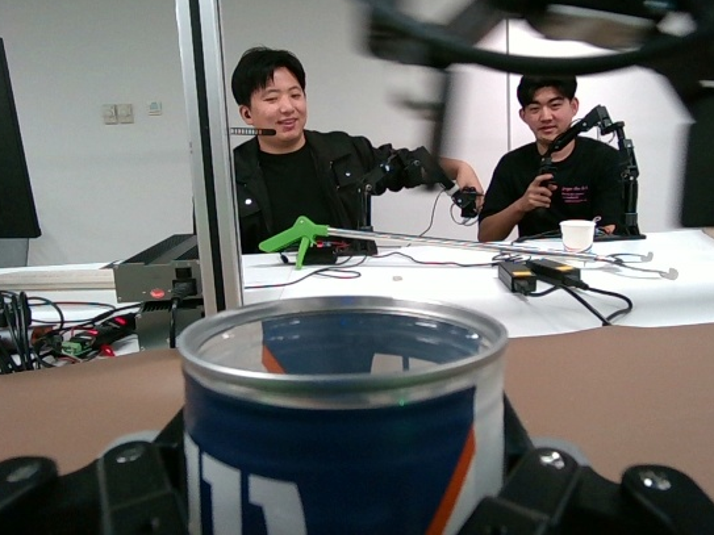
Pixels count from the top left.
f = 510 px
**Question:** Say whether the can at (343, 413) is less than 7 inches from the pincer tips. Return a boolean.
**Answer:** true

